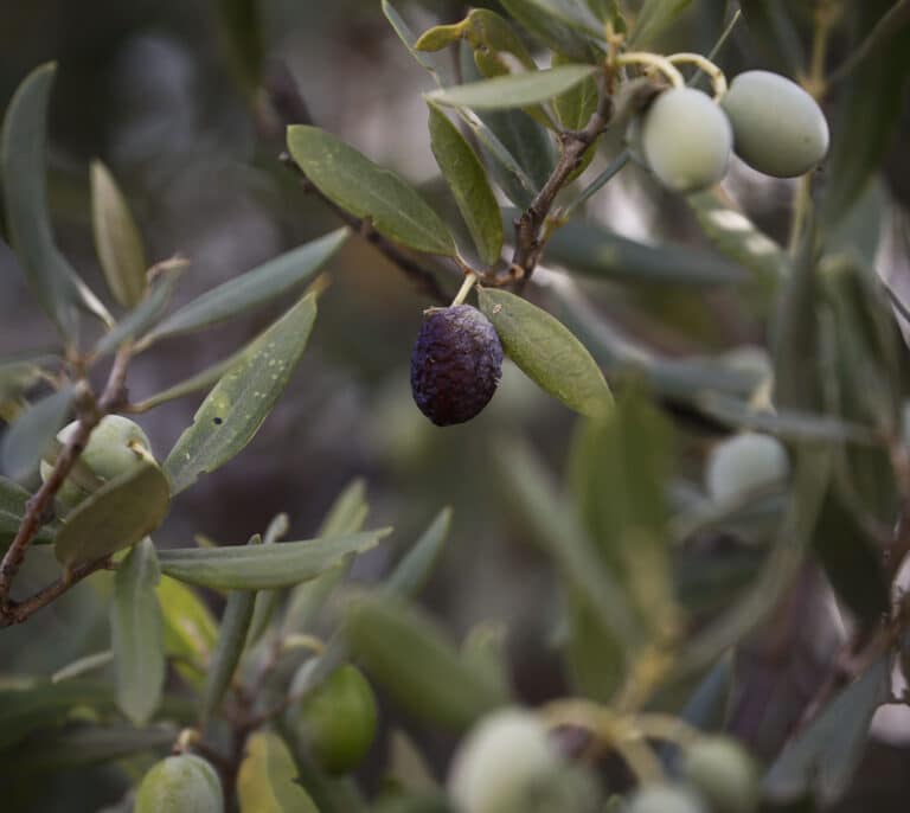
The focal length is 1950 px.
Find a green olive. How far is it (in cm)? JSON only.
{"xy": [102, 454], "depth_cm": 34.8}
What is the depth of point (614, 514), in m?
0.295
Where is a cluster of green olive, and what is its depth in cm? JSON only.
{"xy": [726, 129], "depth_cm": 32.1}
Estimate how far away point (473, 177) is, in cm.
36.3
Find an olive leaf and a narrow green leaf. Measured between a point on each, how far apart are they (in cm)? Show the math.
Olive leaf: at (263, 562), depth: about 34.7 cm
Narrow green leaf: at (628, 500), depth: about 29.4 cm
Gap across the image: about 6.2 cm
Depth gap = 34.7 - 29.4 = 5.3 cm
Distance = sqrt(gap across the image^2 + depth gap^2) = sqrt(6.2^2 + 5.3^2) = 8.2 cm
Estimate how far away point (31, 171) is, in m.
0.335
